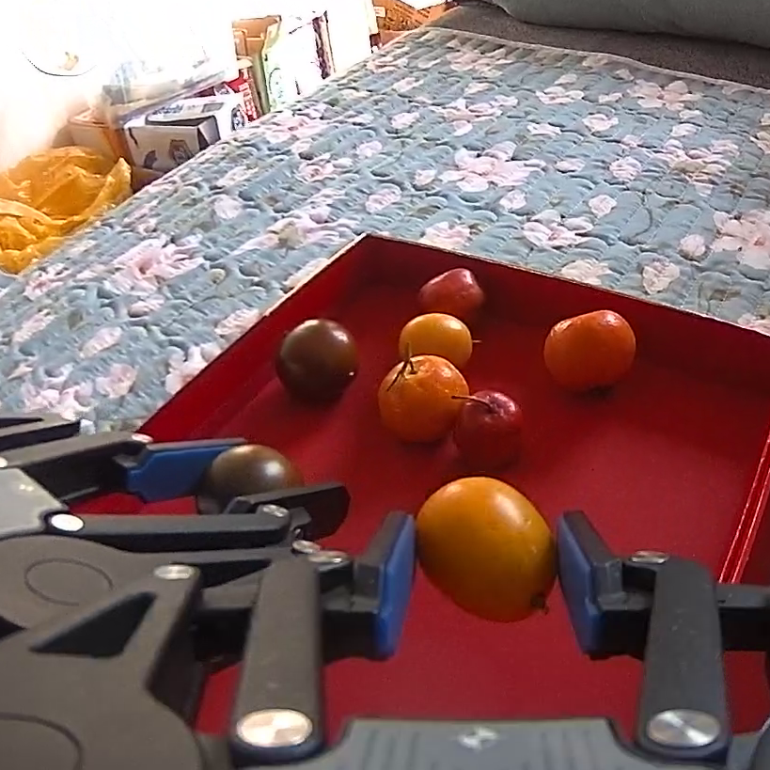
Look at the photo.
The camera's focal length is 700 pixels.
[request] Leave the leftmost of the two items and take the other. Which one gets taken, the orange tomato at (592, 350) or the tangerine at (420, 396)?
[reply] The orange tomato
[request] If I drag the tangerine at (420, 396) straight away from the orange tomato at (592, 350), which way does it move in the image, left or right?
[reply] Left
